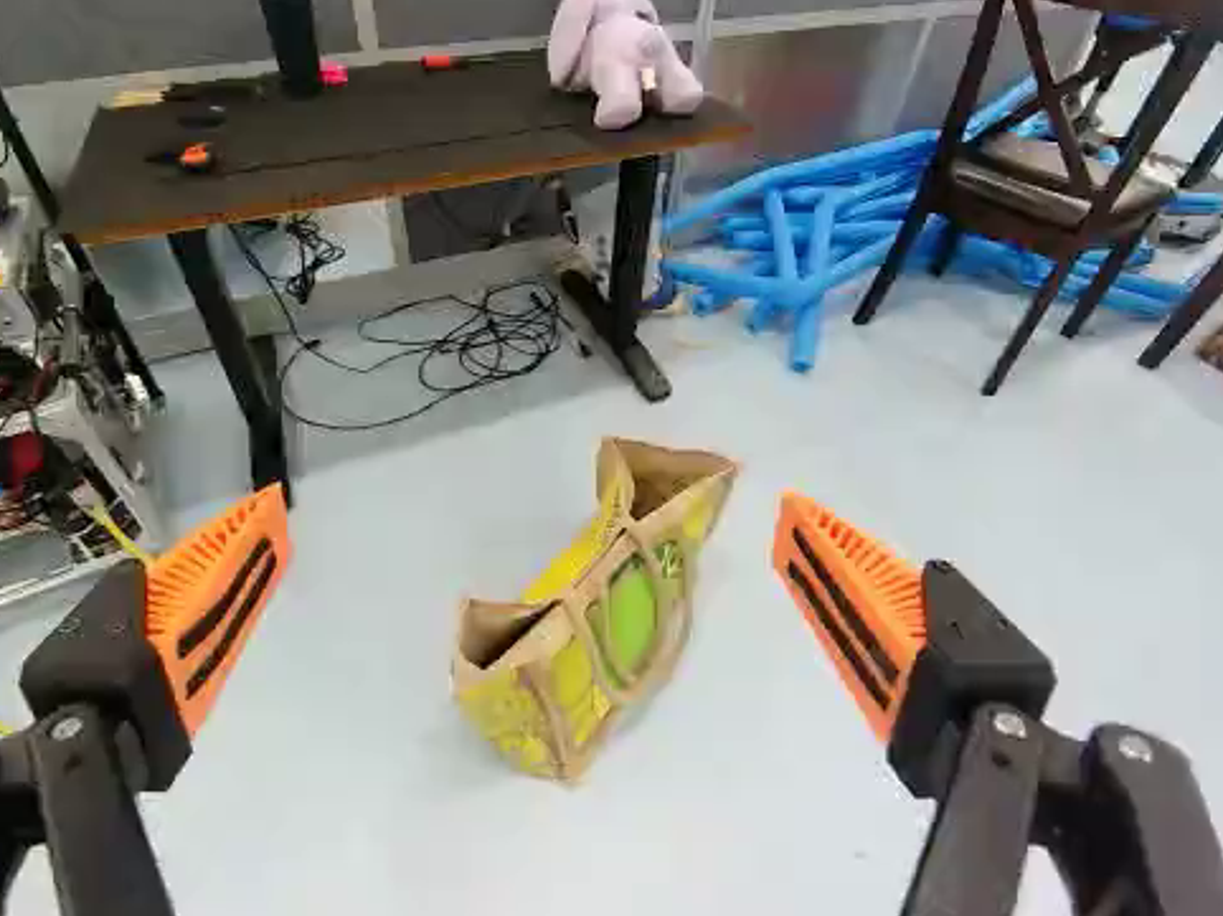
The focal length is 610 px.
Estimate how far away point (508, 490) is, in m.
1.238
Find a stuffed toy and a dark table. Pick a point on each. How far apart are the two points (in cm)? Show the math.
Stuffed toy: at (617, 54), depth ≈ 98.3 cm
Dark table: at (371, 156), depth ≈ 91.4 cm
Offset in the image plane ≈ 42.8 cm
Depth offset = 98.3 − 91.4 = 6.9 cm
Total distance = √(offset in the image plane² + depth offset²) = √(42.8² + 6.9²) = 43.4 cm
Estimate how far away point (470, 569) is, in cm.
110.6
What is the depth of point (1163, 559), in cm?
112.6
